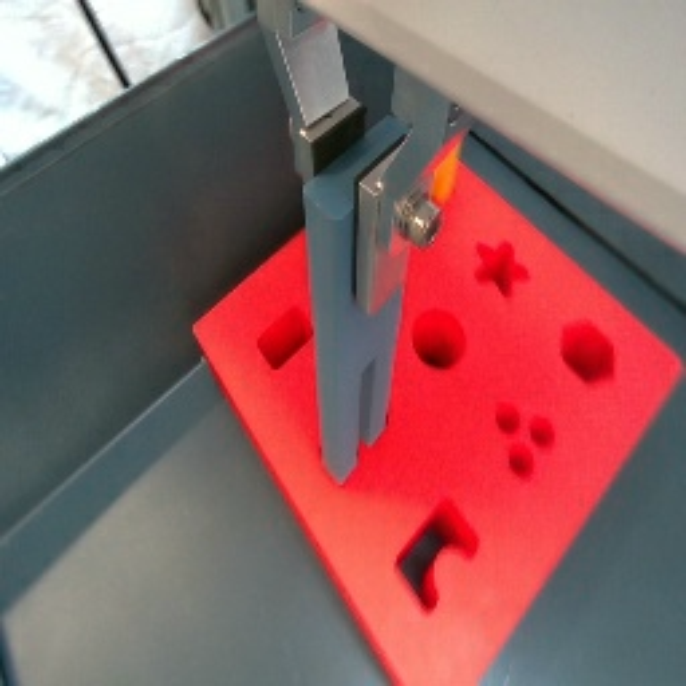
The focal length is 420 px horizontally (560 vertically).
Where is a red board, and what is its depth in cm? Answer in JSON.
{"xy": [523, 389], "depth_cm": 25.8}
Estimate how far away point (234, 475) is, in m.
0.295
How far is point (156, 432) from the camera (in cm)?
31.0
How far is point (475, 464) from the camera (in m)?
0.241
